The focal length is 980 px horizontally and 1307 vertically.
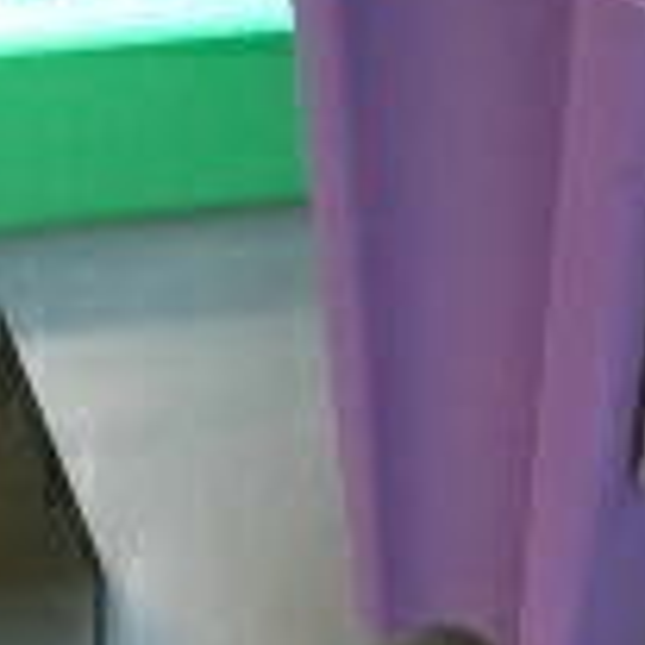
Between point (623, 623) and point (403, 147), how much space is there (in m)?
0.077

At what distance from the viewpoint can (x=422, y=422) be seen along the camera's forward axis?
177 millimetres

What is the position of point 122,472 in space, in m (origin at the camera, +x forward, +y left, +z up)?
(0.266, 0.052, -0.030)

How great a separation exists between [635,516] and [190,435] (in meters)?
0.147

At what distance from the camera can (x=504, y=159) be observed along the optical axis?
0.137 meters

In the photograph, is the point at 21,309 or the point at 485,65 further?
the point at 21,309

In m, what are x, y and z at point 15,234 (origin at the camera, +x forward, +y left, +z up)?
(0.311, 0.090, 0.019)

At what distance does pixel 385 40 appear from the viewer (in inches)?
5.32

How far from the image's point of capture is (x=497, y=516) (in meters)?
0.180

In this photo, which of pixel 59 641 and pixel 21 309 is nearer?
pixel 59 641

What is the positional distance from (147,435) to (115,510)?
1.8 centimetres

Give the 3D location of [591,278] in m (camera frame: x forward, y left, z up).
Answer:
(0.116, -0.033, 0.004)

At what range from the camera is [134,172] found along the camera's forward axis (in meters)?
0.300

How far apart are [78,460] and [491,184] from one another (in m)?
0.162

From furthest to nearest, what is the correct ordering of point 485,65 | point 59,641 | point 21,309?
point 21,309 → point 59,641 → point 485,65

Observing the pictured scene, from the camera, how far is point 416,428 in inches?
6.99

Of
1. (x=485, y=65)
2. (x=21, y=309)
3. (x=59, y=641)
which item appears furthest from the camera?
(x=21, y=309)

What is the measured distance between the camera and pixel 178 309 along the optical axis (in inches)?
11.50

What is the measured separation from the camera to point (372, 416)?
0.175 m

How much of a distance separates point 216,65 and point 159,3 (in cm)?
1.9

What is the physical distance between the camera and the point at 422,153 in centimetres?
14.4
